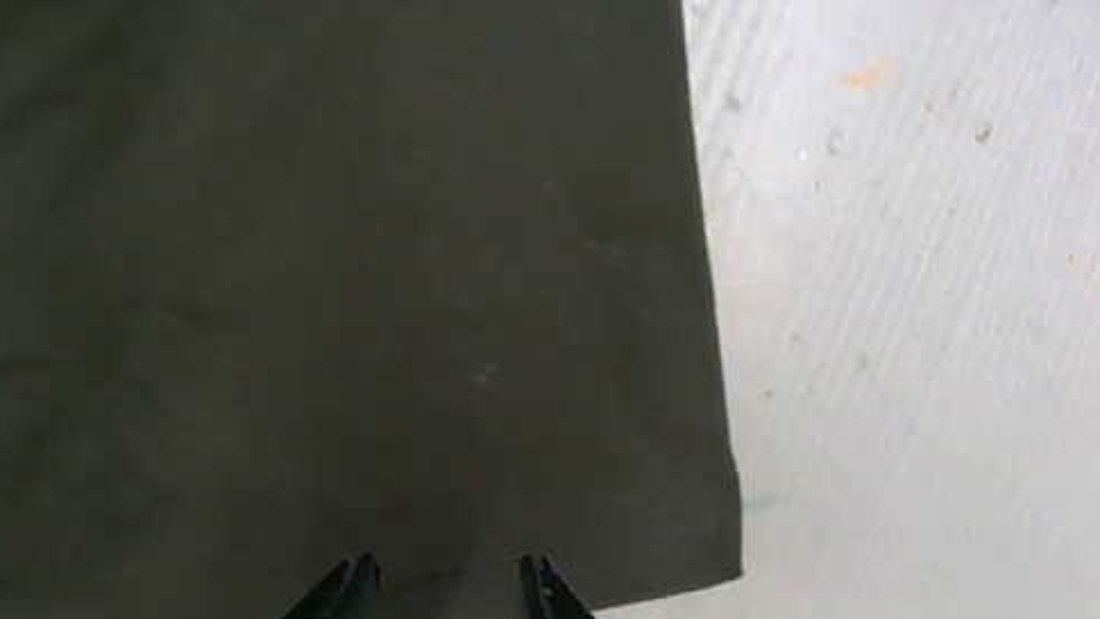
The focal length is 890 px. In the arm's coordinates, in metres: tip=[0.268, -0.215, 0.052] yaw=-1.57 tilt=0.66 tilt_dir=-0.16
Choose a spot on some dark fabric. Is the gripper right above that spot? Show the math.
Dark fabric: at (261, 200)
Going straight down, the gripper lands at: (436, 510)
Error right in the picture ≈ -0.032 m
Error up in the picture ≈ 0.061 m
Picture right, in the arm's axes = (cos(yaw), sin(yaw)) = (cos(-1.57), sin(-1.57)) = (0.001, -1.000)
Picture up, in the arm's axes = (-sin(yaw), cos(yaw)) = (1.000, 0.001)
Move = error right · picture right + error up · picture up = -0.032 · (0.001, -1.000) + 0.061 · (1.000, 0.001) = (0.061, 0.032) m
Target = tip + move = (0.268, -0.215) + (0.061, 0.032) = (0.329, -0.183) m
Length of the move = √(0.061² + 0.032²) = 0.069 m
Lined up (within 0.02 m)? 0.069 ≥ 0.02, so no
